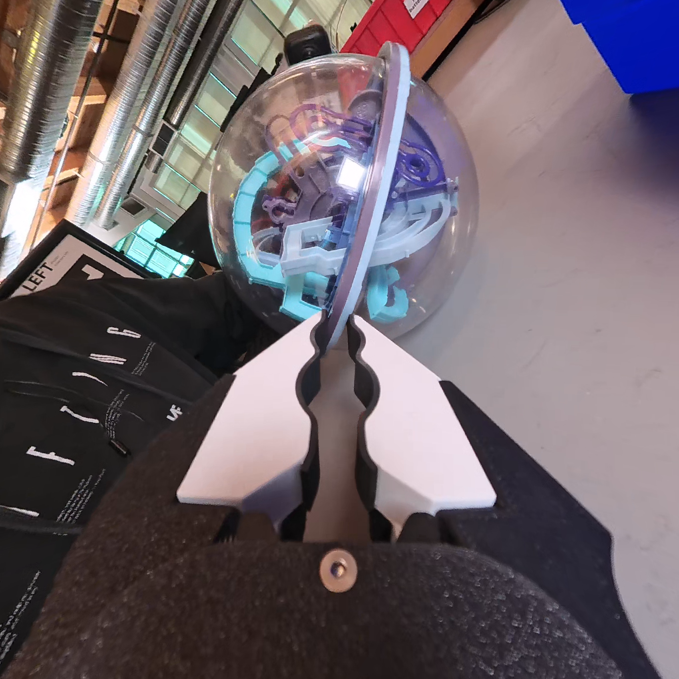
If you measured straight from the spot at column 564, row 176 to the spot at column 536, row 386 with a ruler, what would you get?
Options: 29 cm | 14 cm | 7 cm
14 cm
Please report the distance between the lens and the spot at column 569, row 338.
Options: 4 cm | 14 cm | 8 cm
14 cm
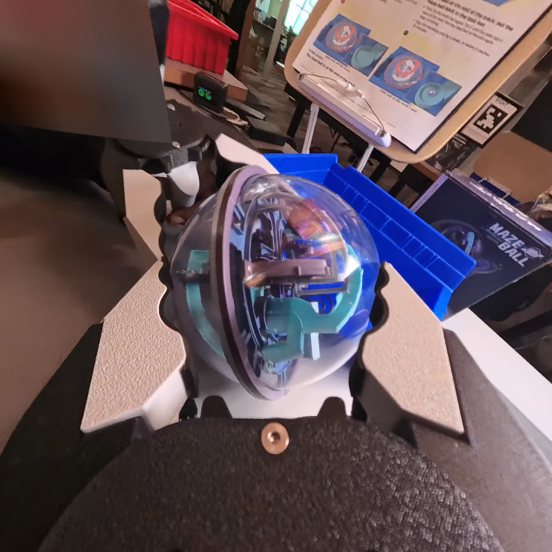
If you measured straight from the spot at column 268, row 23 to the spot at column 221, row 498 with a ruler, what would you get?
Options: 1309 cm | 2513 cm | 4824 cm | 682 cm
682 cm
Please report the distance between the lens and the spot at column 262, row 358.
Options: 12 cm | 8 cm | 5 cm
12 cm
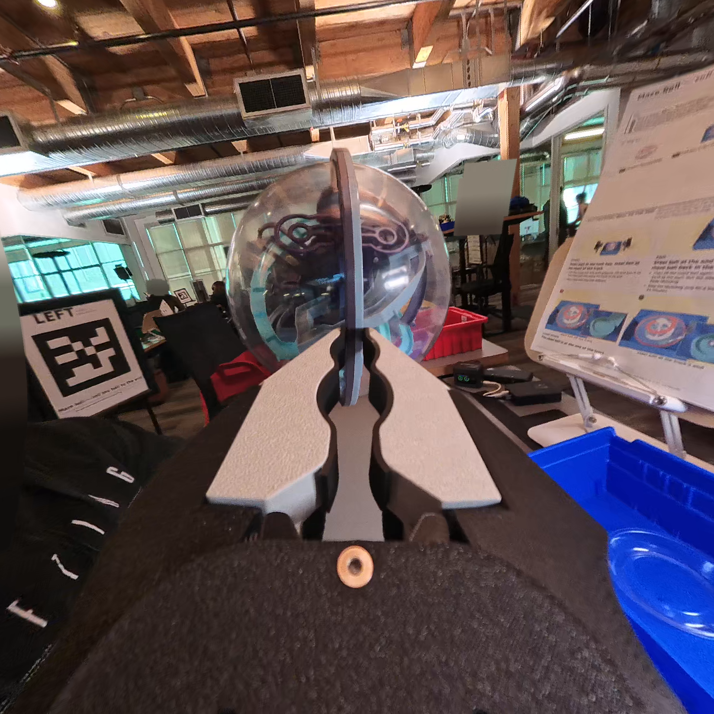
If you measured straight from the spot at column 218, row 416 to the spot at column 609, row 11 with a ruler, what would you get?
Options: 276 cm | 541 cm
541 cm
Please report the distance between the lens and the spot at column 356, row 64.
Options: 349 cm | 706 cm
349 cm
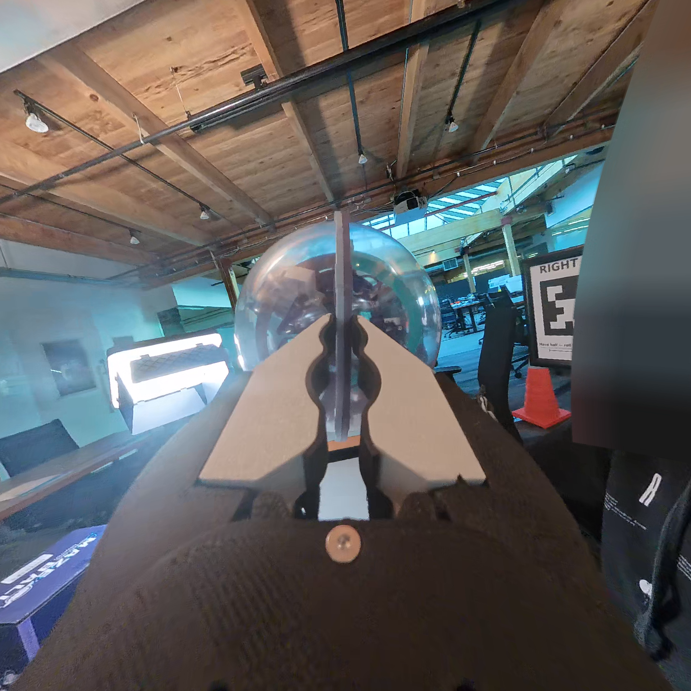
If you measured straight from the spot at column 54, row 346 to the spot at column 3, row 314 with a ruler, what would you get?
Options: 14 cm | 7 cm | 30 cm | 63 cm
63 cm
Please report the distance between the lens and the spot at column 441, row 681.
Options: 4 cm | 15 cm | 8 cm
4 cm
